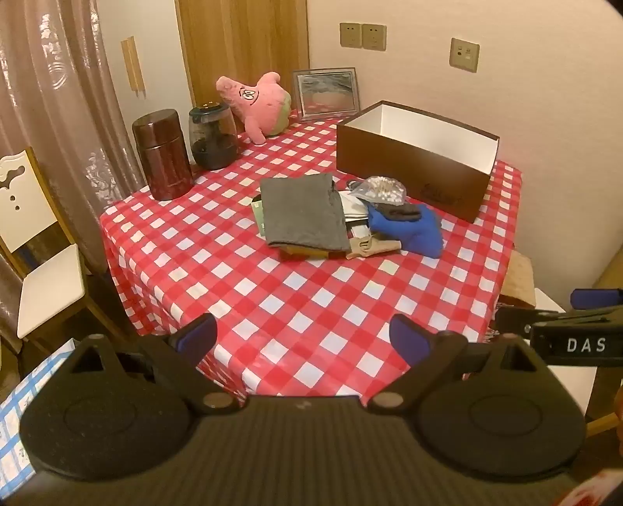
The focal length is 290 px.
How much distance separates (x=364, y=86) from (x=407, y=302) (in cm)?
78.6

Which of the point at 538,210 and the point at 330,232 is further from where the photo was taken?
the point at 538,210

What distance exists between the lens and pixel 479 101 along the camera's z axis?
64.6 cm

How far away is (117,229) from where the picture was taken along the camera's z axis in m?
0.549

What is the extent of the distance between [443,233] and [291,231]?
0.945ft

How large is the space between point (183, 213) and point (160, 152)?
0.144 m

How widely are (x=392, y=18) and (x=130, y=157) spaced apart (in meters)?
1.356

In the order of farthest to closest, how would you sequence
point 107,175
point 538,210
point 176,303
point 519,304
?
1. point 107,175
2. point 538,210
3. point 519,304
4. point 176,303

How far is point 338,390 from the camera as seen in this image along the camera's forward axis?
1.023ft

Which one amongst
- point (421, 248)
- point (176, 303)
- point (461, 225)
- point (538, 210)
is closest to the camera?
point (176, 303)

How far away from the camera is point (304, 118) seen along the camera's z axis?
2.858ft

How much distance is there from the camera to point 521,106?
0.563 m

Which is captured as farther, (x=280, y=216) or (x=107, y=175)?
(x=107, y=175)

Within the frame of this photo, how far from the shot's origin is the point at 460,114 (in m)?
0.711

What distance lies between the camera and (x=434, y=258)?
458 millimetres

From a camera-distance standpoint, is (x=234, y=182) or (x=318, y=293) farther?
(x=234, y=182)

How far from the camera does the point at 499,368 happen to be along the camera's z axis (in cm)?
6.1

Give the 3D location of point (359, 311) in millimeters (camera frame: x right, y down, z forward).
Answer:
(79, 91, 394)

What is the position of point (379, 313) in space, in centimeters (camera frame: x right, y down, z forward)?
(10.7, 9.4, 38.9)

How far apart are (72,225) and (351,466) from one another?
1.626m

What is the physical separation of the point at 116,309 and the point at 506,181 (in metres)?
1.681

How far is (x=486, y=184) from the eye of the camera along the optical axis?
0.443m

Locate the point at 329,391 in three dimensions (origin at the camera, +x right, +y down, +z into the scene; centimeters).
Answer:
(3.1, 17.1, 31.2)
